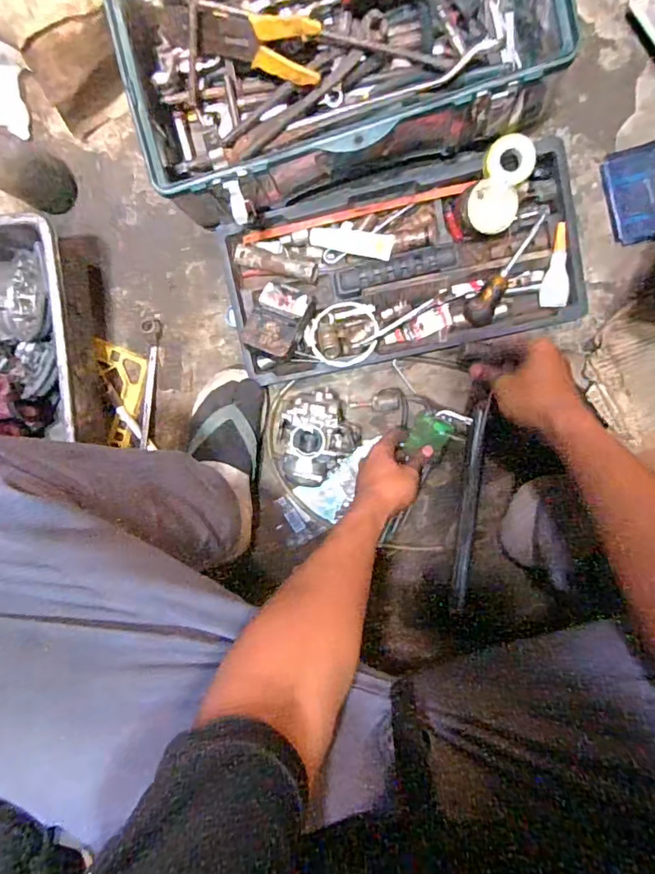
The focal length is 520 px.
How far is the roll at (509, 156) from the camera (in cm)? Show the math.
Opposite edges: (512, 133), (512, 186)
True span ≈ 6.3 cm
Span in the image = 186 - 133 = 53 px
Depth = focal length * true span / span in the image = 520 * 6.3 / 53 = 61.8 cm
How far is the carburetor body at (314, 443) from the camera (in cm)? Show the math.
Opposite edges: (317, 387), (317, 486)
True span ≈ 13.0 cm
Span in the image = 486 - 387 = 99 px
Depth = focal length * true span / span in the image = 520 * 13.0 / 99 = 68.3 cm
